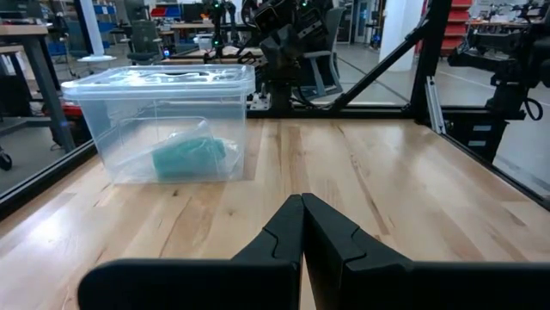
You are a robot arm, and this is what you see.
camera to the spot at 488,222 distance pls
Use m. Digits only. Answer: 0.354
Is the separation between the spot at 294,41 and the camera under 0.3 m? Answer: no
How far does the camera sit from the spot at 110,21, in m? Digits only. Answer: 4.839
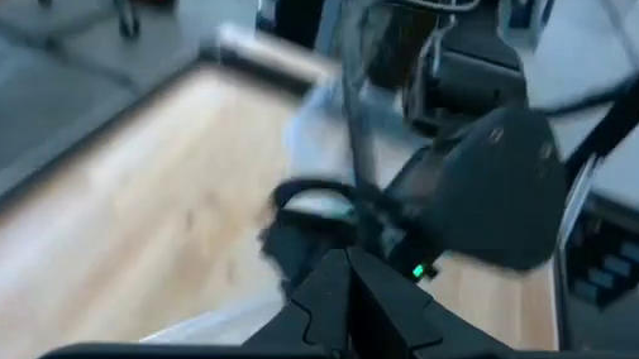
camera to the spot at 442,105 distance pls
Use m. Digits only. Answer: 0.267
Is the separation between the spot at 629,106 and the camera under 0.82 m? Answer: yes
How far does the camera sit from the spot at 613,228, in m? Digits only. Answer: 0.747
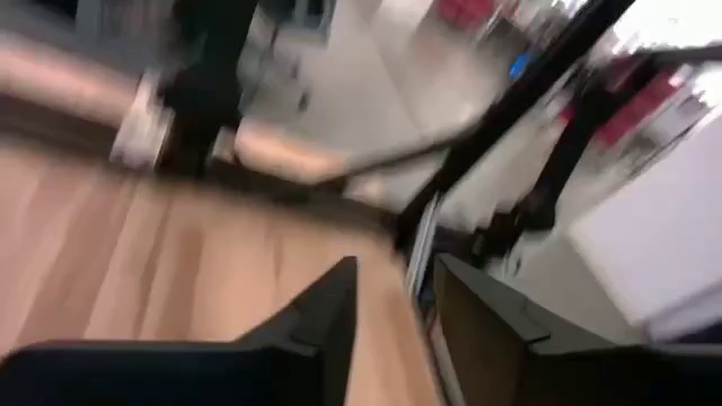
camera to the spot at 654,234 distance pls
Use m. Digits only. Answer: 2.918
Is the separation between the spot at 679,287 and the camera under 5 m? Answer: yes
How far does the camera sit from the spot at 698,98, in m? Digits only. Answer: 3.208
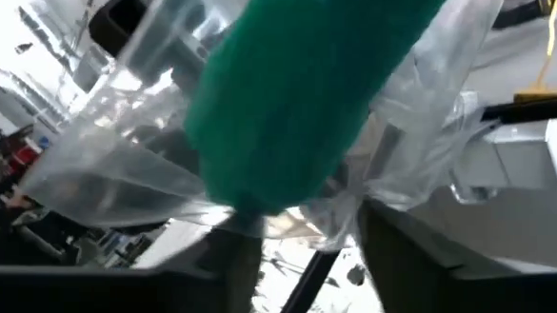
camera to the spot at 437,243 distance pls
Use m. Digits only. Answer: 0.069
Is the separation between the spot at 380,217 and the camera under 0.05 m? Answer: no
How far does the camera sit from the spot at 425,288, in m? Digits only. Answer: 0.064
